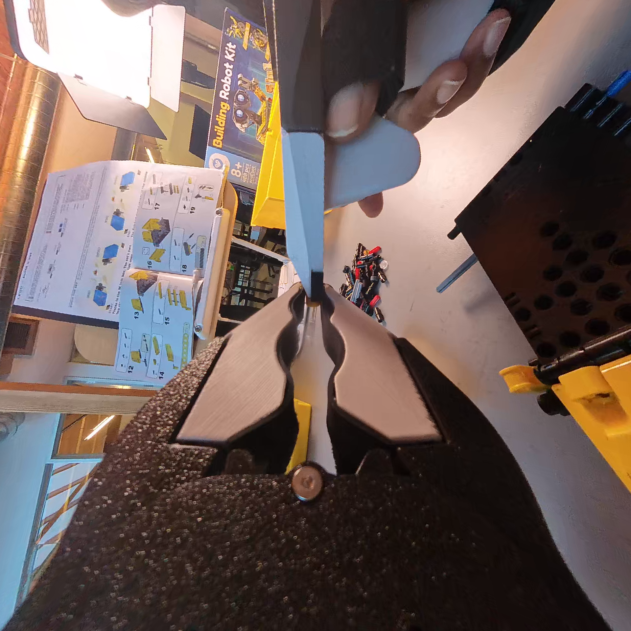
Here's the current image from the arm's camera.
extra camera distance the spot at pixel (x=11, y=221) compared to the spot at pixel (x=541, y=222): 2.259 m.
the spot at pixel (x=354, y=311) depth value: 0.112 m.
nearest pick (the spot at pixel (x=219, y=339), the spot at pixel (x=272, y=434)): The spot at pixel (x=272, y=434).
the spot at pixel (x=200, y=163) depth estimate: 3.334 m.
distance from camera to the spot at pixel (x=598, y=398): 0.079 m.
